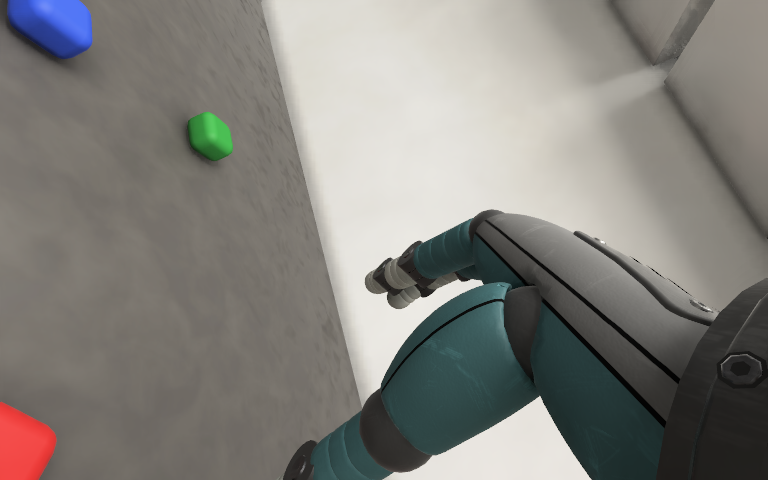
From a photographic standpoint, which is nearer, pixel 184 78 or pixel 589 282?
pixel 589 282

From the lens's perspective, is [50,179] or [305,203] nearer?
[50,179]

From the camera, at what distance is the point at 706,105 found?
692mm

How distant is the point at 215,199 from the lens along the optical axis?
0.514 m

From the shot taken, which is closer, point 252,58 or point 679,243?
point 679,243

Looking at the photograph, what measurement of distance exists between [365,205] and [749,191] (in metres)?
0.693

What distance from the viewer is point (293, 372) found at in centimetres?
54.8

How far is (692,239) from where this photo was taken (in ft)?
2.287

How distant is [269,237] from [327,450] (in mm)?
560

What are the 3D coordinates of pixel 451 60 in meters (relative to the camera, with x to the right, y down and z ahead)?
(0.157, -0.418, 0.921)

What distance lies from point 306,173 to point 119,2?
508 millimetres

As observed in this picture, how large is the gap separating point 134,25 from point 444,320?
1.896 ft

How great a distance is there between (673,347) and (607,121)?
879 mm

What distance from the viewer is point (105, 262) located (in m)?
0.321

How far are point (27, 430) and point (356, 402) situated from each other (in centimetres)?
58.6

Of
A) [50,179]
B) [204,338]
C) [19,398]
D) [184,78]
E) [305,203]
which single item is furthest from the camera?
[305,203]

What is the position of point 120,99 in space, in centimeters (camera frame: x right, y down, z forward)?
(-27.2, -14.5, 40.8)

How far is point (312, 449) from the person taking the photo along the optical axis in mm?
101

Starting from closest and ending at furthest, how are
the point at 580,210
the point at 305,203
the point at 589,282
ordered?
1. the point at 589,282
2. the point at 580,210
3. the point at 305,203

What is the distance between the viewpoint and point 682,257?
69.4 cm

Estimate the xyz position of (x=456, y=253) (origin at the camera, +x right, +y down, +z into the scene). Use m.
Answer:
(0.024, 0.004, 0.129)

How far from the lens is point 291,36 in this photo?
3.515 ft

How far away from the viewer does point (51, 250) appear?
11.10 inches
